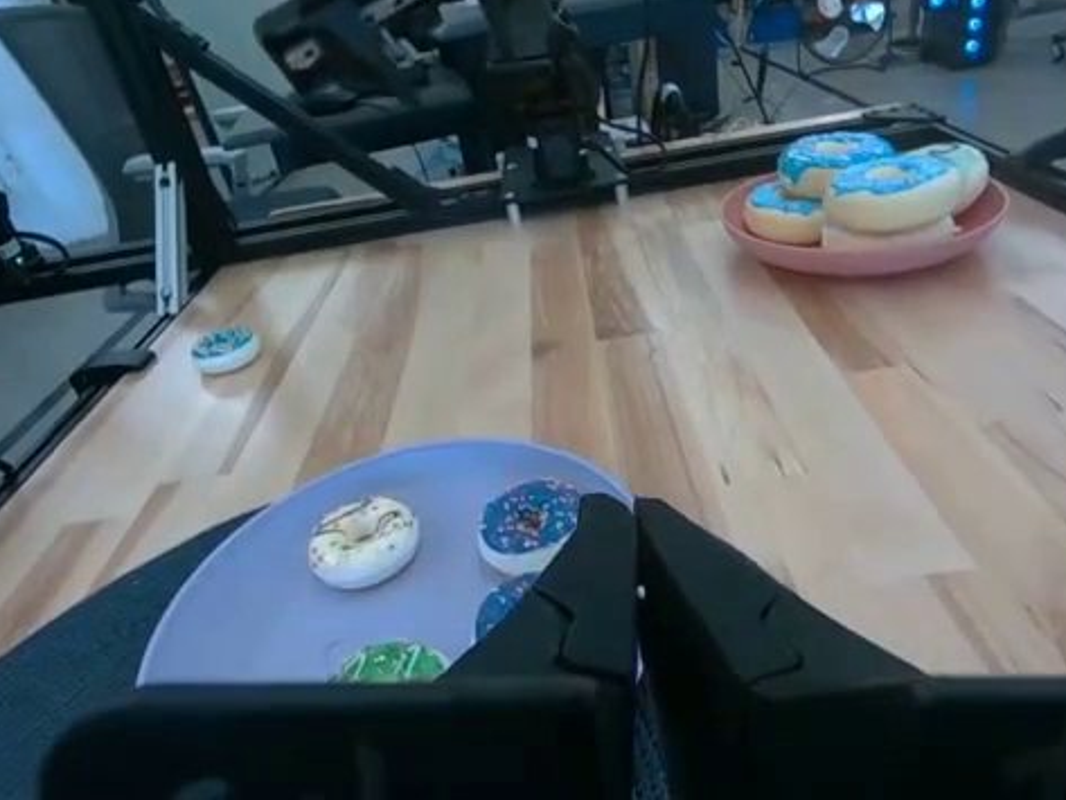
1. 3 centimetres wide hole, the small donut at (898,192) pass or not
no
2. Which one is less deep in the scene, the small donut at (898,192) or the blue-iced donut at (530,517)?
blue-iced donut
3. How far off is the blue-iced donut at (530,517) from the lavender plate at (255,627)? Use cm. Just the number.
11.9
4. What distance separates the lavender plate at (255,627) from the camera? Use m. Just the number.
0.294
